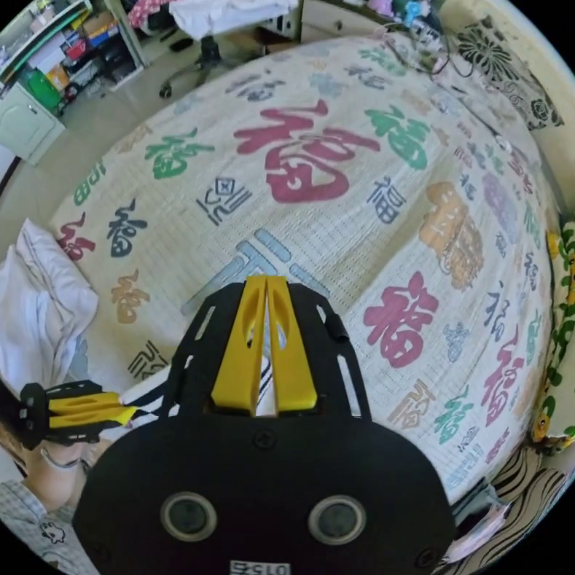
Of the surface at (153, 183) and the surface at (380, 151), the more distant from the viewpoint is the surface at (380, 151).
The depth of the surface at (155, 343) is 10 inches.
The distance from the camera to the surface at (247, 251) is 11 inches.
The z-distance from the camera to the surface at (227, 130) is 11 inches.
